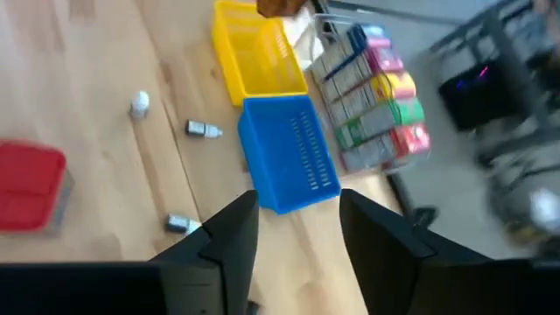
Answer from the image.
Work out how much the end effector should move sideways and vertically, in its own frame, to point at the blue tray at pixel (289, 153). 0.005 m to the right, then 0.093 m down
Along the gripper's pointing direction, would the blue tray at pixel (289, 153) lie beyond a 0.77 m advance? no
